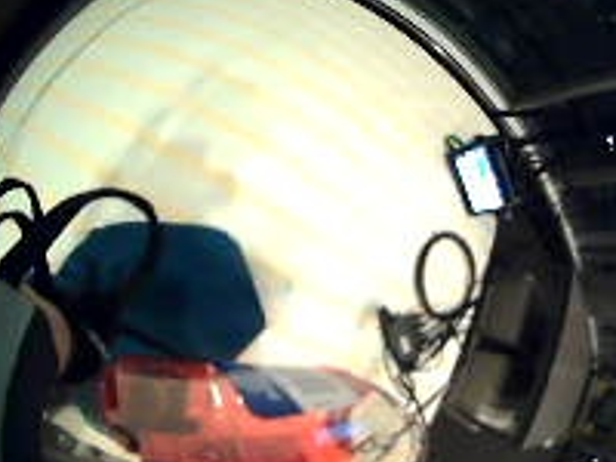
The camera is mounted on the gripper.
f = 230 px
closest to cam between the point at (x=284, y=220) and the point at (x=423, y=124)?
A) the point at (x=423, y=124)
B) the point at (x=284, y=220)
B
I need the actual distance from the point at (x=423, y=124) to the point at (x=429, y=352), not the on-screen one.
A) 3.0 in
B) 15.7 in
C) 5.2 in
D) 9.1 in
B
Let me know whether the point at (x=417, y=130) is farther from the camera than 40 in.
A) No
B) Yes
A
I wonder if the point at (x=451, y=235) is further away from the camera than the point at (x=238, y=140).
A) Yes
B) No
A
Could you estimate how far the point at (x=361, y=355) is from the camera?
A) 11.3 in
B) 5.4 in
A
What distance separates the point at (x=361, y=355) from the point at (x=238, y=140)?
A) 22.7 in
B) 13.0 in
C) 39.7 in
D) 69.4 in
B
